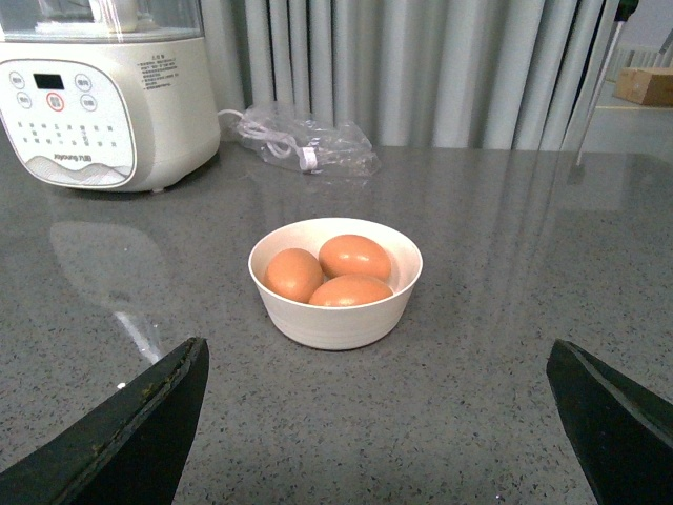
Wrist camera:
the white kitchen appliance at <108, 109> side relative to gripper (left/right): Left
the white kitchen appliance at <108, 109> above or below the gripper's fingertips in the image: Above
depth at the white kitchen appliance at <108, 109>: 0.43 meters
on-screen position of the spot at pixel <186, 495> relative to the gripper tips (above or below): Below
